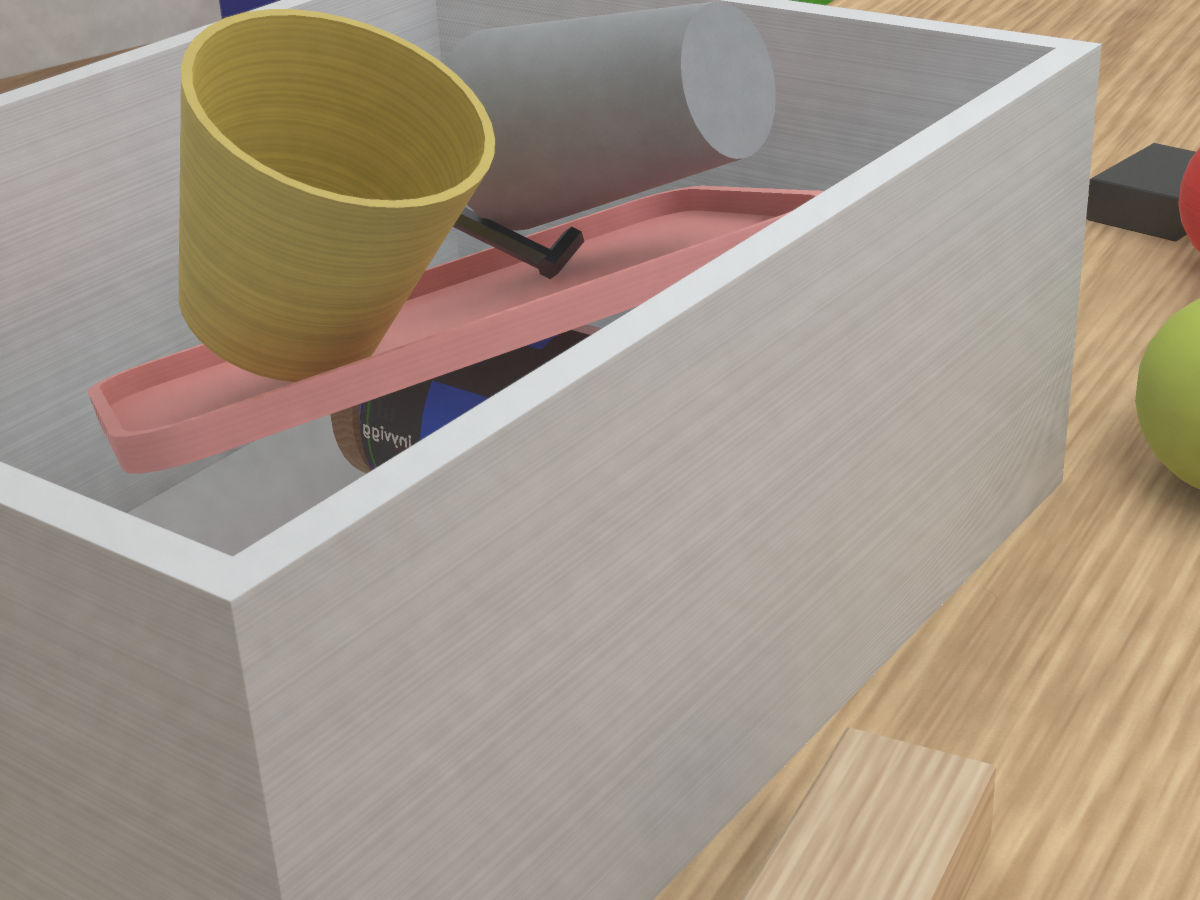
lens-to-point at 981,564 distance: 643 mm
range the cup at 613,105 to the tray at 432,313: 101 mm
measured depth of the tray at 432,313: 612 mm
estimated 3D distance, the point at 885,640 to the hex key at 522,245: 178 mm
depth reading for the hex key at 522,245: 610 mm
